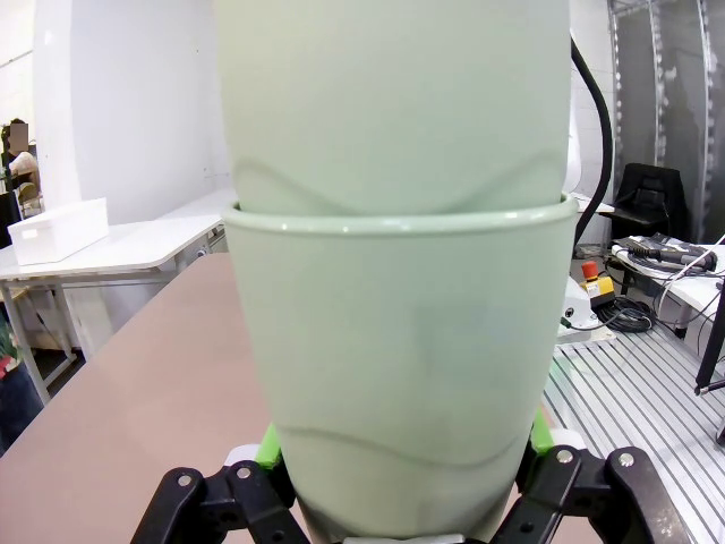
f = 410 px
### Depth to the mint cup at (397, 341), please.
About 6.9 centimeters.

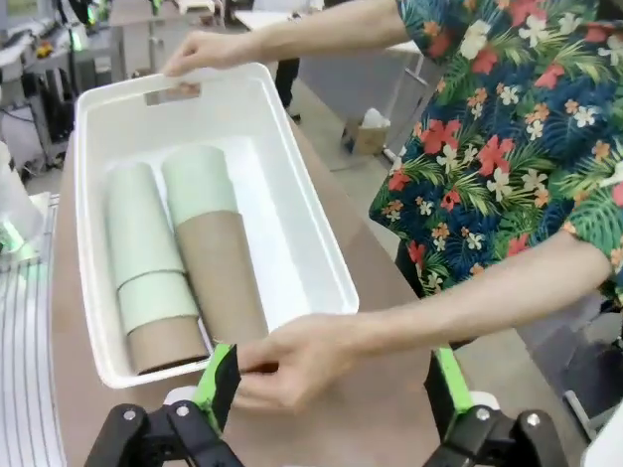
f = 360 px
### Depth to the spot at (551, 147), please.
About 38.9 centimeters.

